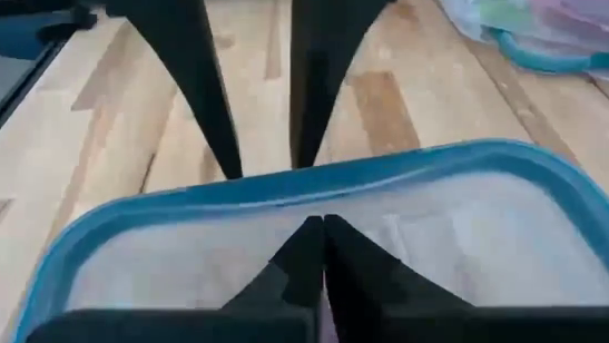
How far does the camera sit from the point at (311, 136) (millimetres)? About 109 mm
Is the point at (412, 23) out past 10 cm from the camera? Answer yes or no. Yes
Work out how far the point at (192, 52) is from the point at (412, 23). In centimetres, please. About 23.0 cm
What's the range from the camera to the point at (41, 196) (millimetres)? About 186 mm
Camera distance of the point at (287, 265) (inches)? About 2.8 in
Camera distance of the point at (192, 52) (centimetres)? About 8.5 cm
